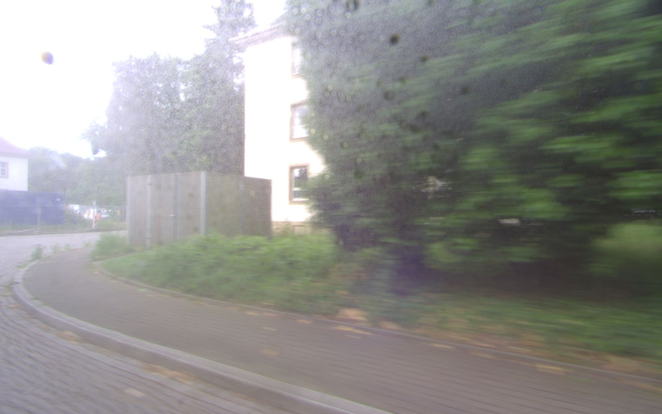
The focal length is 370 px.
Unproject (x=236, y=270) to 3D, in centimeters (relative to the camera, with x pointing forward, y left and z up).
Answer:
(681, 174, -112)

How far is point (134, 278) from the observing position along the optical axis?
25.2 ft

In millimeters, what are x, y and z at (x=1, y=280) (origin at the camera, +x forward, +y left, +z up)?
(8384, 7487, -1612)

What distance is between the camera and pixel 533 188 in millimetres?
4006

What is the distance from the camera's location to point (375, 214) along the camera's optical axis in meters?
4.93

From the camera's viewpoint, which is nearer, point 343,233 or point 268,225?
point 343,233

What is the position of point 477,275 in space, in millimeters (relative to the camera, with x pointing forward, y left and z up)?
(6748, -2646, -1179)

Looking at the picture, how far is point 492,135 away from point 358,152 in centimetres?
152

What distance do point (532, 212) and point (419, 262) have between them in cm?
255

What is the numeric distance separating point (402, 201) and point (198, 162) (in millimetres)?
23885

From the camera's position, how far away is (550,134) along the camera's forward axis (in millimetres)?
3603

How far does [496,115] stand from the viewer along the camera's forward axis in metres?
3.88

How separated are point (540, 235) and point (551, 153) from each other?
92 centimetres

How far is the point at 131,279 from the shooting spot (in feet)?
25.2

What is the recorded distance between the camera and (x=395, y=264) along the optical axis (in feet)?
16.5

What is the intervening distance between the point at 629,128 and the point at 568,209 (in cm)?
89

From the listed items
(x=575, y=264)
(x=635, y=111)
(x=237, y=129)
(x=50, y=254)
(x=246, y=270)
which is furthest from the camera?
(x=237, y=129)

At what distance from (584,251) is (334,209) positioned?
10.8ft

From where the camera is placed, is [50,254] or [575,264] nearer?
[575,264]

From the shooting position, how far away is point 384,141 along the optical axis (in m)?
4.46

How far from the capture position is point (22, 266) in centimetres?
1004

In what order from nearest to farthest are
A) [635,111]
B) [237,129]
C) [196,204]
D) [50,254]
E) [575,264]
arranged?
1. [635,111]
2. [575,264]
3. [196,204]
4. [50,254]
5. [237,129]

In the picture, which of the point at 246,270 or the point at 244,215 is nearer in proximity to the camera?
the point at 246,270
